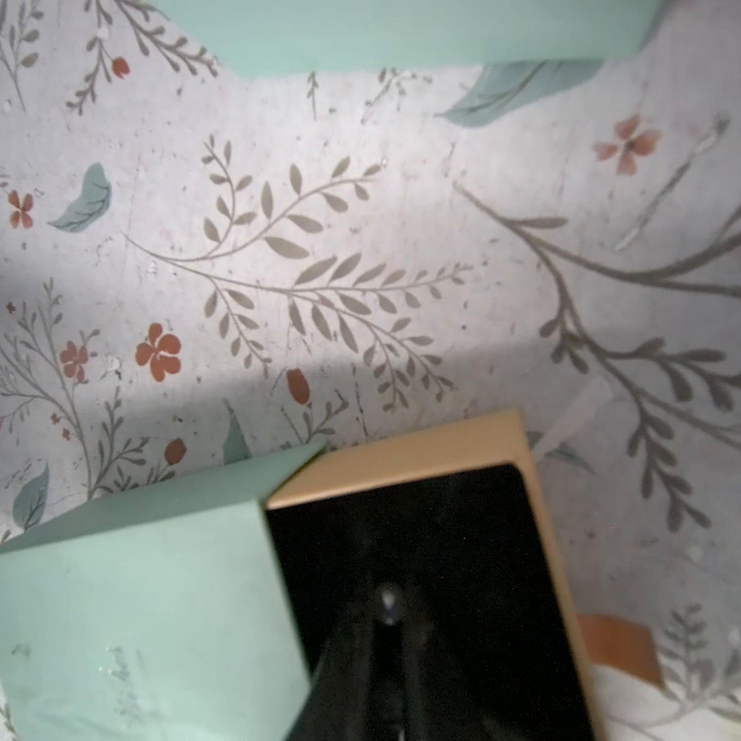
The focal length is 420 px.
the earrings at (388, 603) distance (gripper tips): 1.2 centimeters
